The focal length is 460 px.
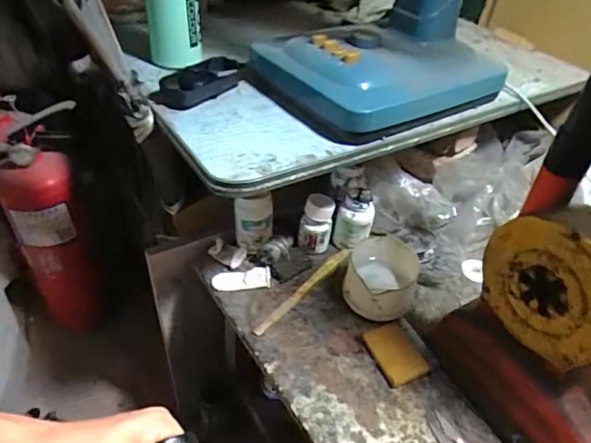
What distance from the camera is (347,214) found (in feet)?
2.04

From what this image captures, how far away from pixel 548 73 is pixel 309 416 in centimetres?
61.8

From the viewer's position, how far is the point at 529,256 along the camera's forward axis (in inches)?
15.80

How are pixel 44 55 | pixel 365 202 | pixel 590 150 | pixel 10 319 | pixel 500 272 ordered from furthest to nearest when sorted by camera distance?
pixel 44 55, pixel 10 319, pixel 365 202, pixel 500 272, pixel 590 150

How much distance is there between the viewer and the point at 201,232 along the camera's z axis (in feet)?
2.09

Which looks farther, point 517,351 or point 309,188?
point 309,188

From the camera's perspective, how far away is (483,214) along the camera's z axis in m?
0.65

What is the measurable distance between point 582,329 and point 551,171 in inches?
5.29

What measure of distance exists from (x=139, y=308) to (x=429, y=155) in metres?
0.63

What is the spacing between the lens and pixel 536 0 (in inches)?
33.33

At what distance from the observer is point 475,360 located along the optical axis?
48.7 cm

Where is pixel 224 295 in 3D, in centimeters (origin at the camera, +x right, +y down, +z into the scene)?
(-8.8, 9.2, 58.1)

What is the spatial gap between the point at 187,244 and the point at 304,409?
0.27 metres

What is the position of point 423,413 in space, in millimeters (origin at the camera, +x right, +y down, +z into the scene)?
(136, 203, 480)

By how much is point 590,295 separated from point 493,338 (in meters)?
0.12

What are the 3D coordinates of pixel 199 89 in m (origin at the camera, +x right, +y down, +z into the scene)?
(-0.114, -0.158, 0.559)

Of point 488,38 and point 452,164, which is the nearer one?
point 452,164

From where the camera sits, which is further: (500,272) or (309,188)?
(309,188)

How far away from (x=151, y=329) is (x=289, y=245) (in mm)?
464

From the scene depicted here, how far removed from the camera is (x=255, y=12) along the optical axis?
844mm

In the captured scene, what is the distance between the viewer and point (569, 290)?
374 mm

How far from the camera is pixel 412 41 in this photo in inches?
22.75

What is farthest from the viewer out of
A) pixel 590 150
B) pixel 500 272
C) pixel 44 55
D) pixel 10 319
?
pixel 44 55
